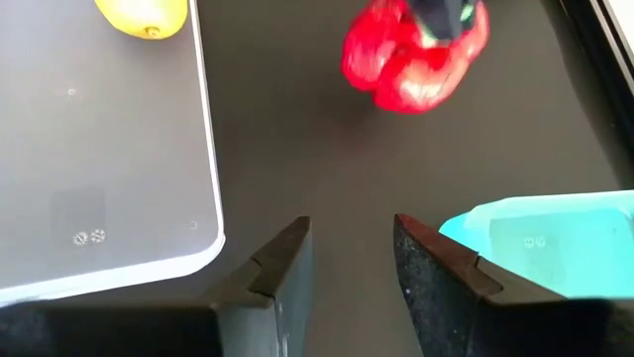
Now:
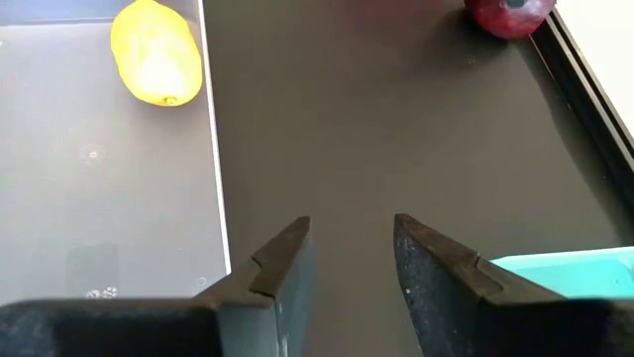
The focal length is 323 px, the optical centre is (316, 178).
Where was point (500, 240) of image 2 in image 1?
[500, 188]
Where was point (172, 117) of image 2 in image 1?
[155, 51]
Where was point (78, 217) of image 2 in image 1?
[59, 158]
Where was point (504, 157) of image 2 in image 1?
[510, 103]
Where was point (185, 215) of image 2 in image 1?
[174, 158]
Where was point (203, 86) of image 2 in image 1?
[188, 16]
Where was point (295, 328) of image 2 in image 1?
on the gripper
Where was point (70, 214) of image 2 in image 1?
[50, 155]
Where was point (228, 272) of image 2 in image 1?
[221, 216]
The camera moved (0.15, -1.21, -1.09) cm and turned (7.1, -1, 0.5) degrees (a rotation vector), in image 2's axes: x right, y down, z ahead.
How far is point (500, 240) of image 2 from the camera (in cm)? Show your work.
Same point in image 1: (500, 188)
Lens distortion: small
Corrected for the turn = (500, 188) rotated by (-7.1, 1, -0.5) degrees = (510, 227)
Disparity in y = 227 − 240 = -13 px
Pixels from centre = 227 − 178 = 49 px
Depth = (focal length × move down − pixels from centre × move ahead) ÷ disparity = (323 × (-1.21) − 49 × (-1.09)) ÷ (-13) = (-390.83 − (-53.41)) ÷ (-13) = -337.42 ÷ (-13) = 26.0 cm
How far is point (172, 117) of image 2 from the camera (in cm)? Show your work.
Same point in image 1: (155, 51)
Lens distortion: small
Corrected for the turn = (155, 51) rotated by (-7.1, 1, -0.5) degrees = (167, 97)
Disparity in y = 97 − 117 = -20 px
Pixels from centre = 97 − 178 = -81 px
Depth = (focal length × move down − pixels from centre × move ahead) ÷ disparity = (323 × (-1.21) − (-81) × (-1.09)) ÷ (-20) = (-390.83 − 88.29) ÷ (-20) = -479.12 ÷ (-20) = 24.0 cm
